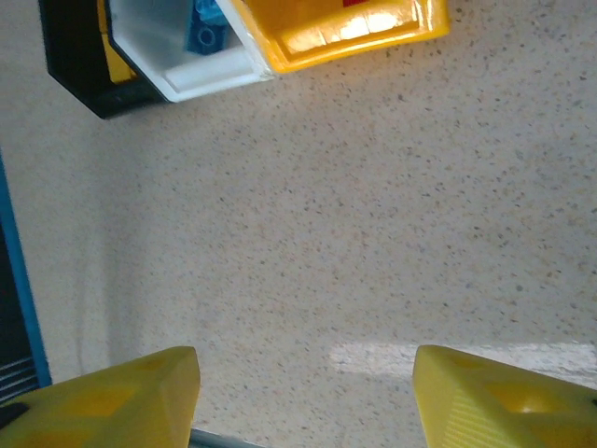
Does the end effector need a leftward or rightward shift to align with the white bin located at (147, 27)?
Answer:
Should be left.
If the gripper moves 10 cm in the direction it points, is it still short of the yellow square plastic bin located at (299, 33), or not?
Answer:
Yes
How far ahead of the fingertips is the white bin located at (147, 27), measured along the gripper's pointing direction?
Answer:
10.7 in forward.
